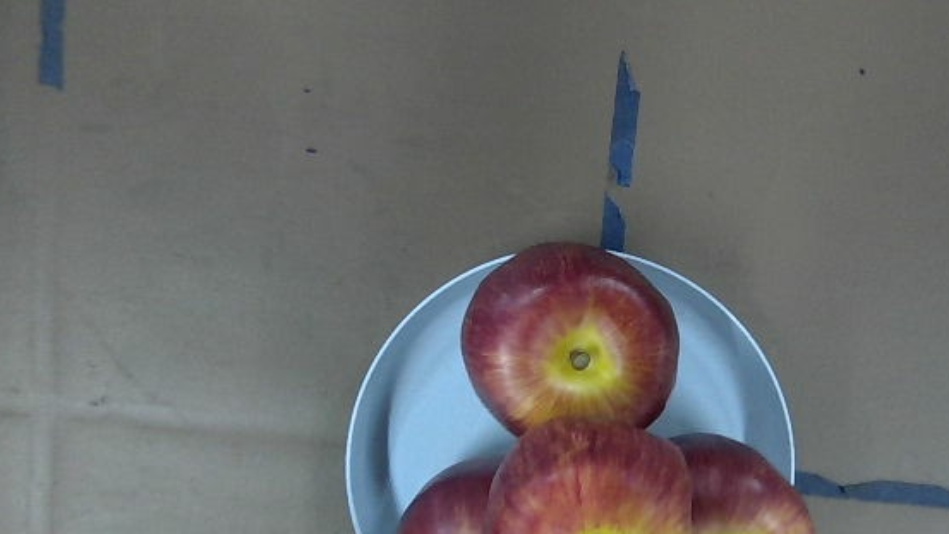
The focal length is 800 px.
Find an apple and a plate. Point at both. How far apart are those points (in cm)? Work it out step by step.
Apple: at (570, 333), depth ~ 26.5 cm
Plate: at (421, 419), depth ~ 33.6 cm
Difference across the image ~ 6.9 cm
Depth difference = 33.6 - 26.5 = 7.1 cm
Distance = sqrt(difference across the image**2 + depth difference**2) = sqrt(6.9**2 + 7.1**2) = 9.9 cm
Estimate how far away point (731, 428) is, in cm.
33.7
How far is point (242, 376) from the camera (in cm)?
33.8
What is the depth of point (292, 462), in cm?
34.3
